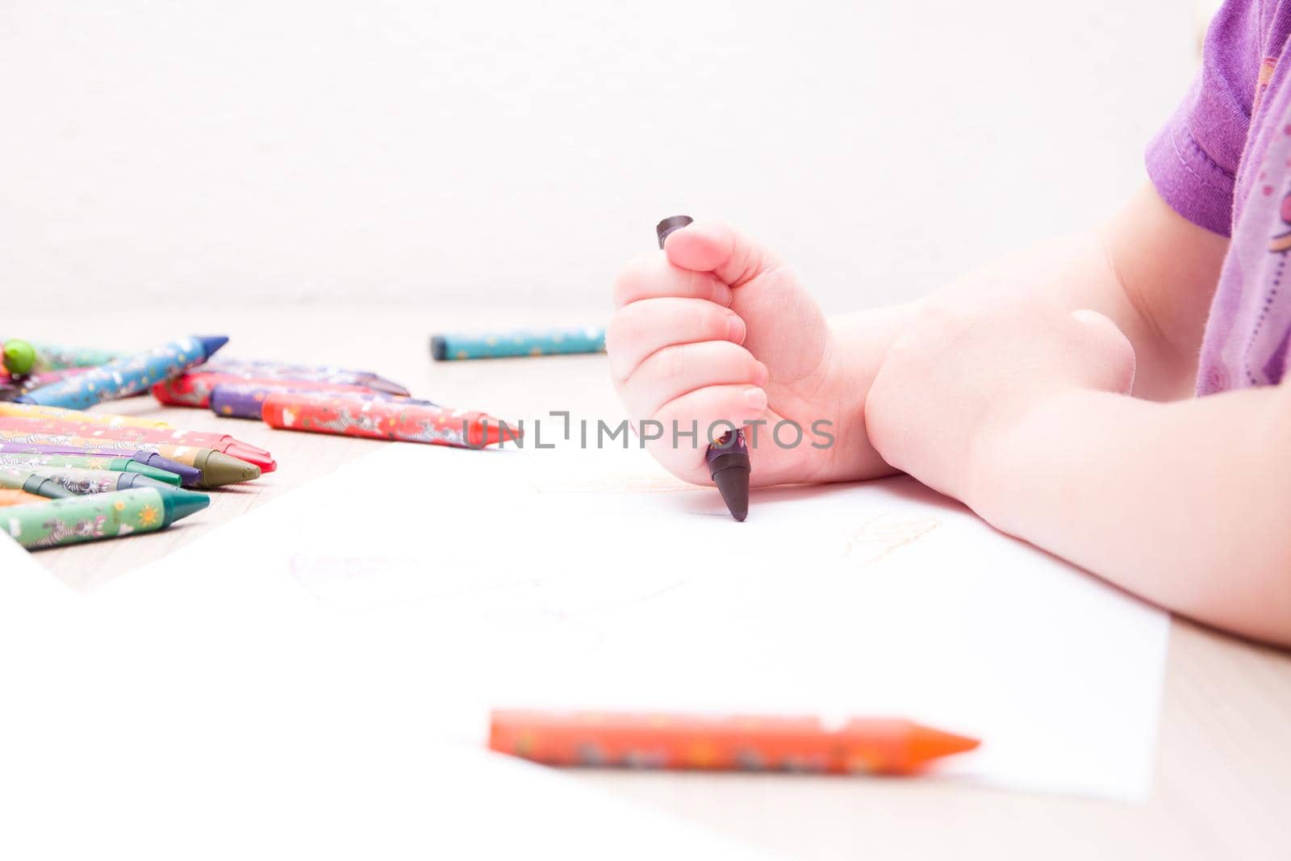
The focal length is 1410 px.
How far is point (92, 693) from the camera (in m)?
0.261
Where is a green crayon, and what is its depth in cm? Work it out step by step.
Location: (96, 480)
Edges: (32, 470), (168, 486)
Span in the image = √((168 − 32)² + (486 − 470)²) = 137 px
True span ≈ 3.4 cm
Distance from the camera = focal length × true span / span in the image = 1410 × 3.4 / 137 = 35.0 cm
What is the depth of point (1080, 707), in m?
0.260
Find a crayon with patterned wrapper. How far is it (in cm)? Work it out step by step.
Location: (722, 741)
Edges: (490, 737), (978, 745)
Span in the image = √((978 − 490)² + (745 − 737)²) = 488 px
True span ≈ 8.6 cm
Distance from the camera = focal length × true span / span in the image = 1410 × 8.6 / 488 = 24.8 cm
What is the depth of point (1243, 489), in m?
0.277
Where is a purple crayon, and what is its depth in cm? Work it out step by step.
Location: (733, 440)
Edges: (670, 219), (742, 518)
Span in the image = √((742 − 670)² + (518 − 219)²) = 308 px
True span ≈ 7.9 cm
Distance from the camera = focal length × true span / span in the image = 1410 × 7.9 / 308 = 36.2 cm
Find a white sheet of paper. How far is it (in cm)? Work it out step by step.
Location: (692, 608)
Edges: (111, 585), (1157, 670)
Span in the image = √((1157 − 111)² + (670 − 585)²) = 1049 px
True span ≈ 22.4 cm
Distance from the camera = focal length × true span / span in the image = 1410 × 22.4 / 1049 = 30.1 cm
